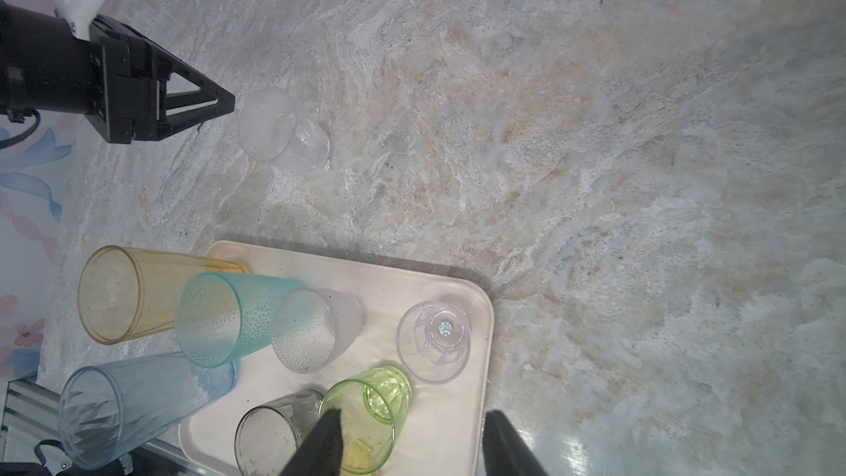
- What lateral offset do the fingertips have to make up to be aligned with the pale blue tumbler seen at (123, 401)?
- 26.6 centimeters to the left
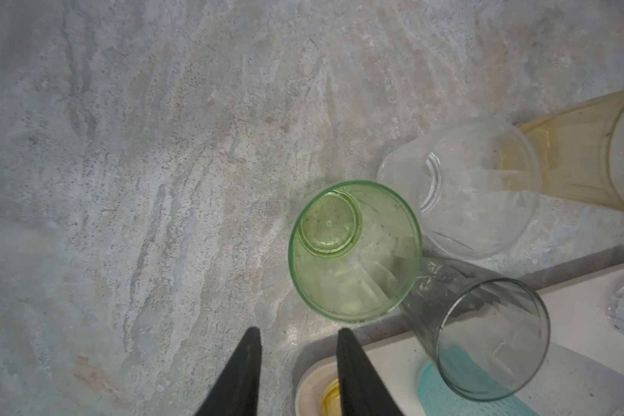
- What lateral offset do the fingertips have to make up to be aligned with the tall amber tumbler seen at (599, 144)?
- 17.3 centimeters to the right
